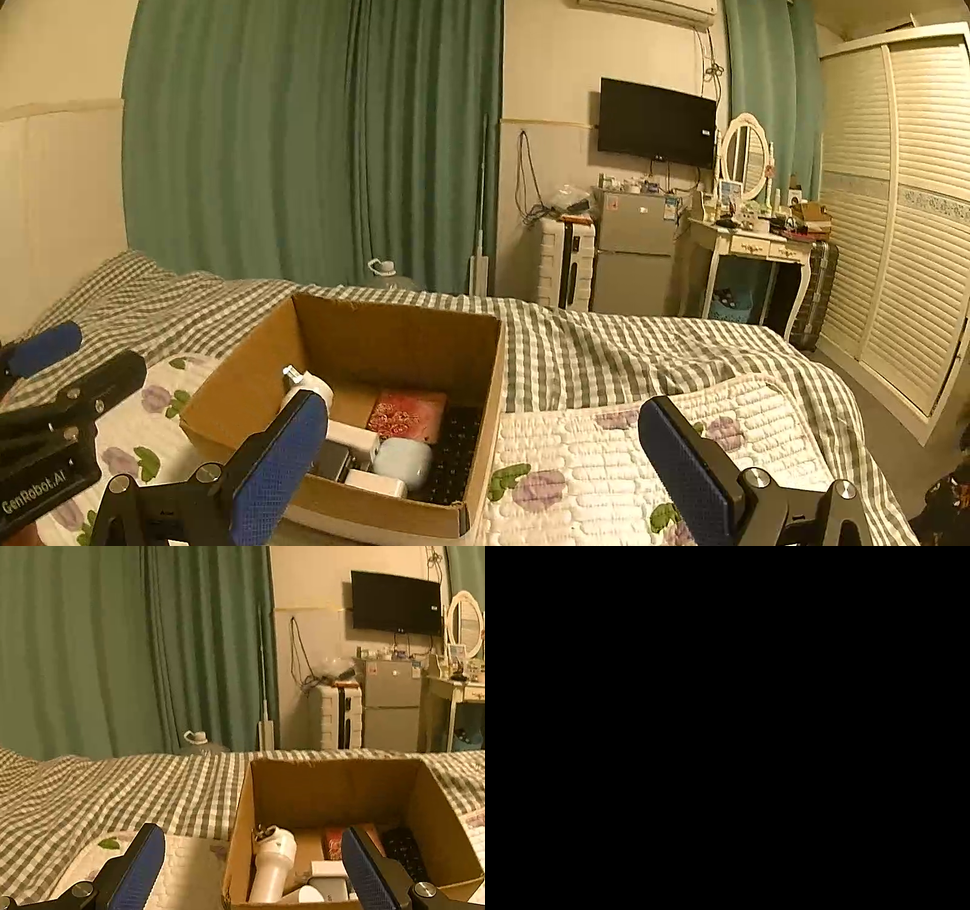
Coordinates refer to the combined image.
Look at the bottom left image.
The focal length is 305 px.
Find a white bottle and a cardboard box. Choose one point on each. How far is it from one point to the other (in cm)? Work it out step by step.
White bottle: at (273, 864), depth ≈ 30.6 cm
Cardboard box: at (437, 807), depth ≈ 28.6 cm
Offset in the image plane ≈ 18.9 cm
Depth offset = 30.6 − 28.6 = 2.0 cm
Total distance = √(offset in the image plane² + depth offset²) = √(18.9² + 2.0²) = 19.0 cm
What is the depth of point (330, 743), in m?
1.830
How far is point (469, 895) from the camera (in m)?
0.187
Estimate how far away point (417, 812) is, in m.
0.333
